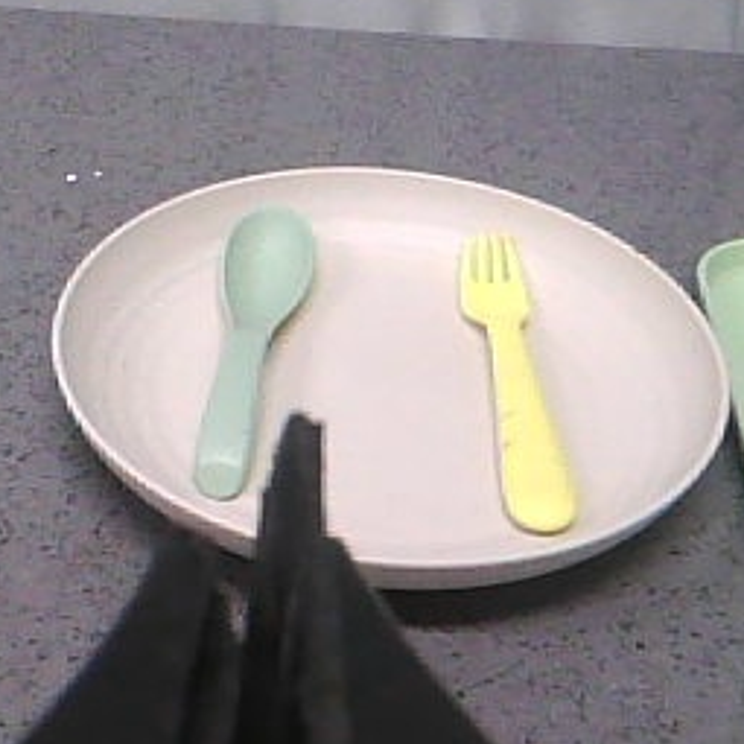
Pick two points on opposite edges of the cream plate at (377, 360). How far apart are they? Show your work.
Real span ≈ 22.0 cm
Edges: (61, 301), (712, 448)
Span in the image = √((712 - 61)² + (448 - 301)²) = 667 px
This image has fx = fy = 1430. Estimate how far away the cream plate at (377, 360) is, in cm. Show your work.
Distance = focal length × real span / span in the image = 1430 × 22.0 / 667 = 47.2 cm
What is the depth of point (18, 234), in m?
0.59
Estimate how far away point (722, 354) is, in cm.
48.0
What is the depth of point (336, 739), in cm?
8.6
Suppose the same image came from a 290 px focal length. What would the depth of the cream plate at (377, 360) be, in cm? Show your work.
Distance = focal length × real span / span in the image = 290 × 22.0 / 667 = 9.6 cm
